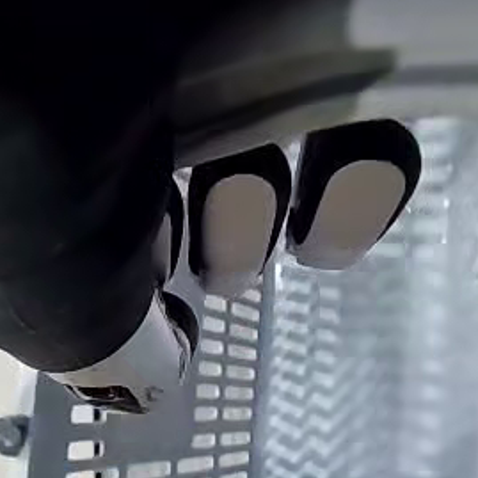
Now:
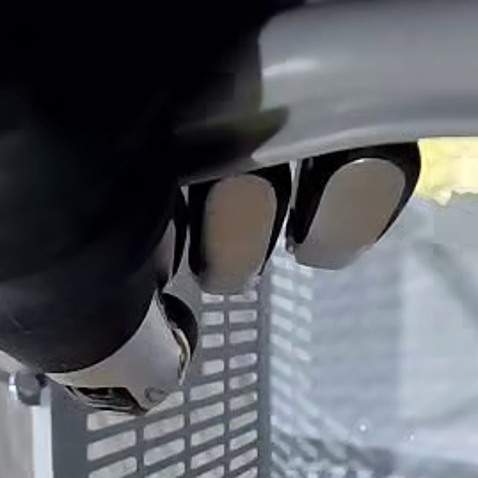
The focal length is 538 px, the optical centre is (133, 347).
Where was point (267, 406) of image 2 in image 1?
[406, 380]
